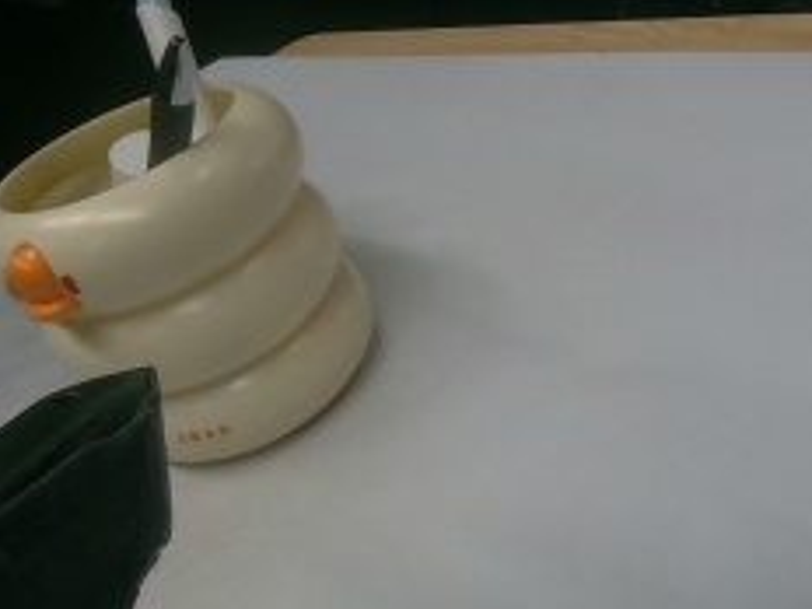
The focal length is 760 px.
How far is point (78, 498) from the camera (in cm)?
6.8
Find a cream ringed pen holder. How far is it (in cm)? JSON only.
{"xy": [176, 271], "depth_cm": 20.7}
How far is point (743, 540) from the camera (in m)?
0.183
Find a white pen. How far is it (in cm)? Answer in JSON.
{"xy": [162, 26], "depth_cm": 20.0}
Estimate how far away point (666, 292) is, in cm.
26.0
